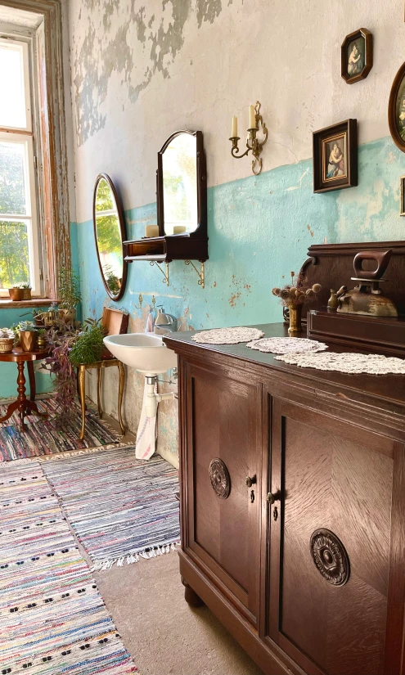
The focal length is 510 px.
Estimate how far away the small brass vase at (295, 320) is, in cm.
196.0
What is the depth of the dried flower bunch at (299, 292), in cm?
194.6
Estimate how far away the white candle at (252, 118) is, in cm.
230.3
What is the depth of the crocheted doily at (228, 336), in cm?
194.5
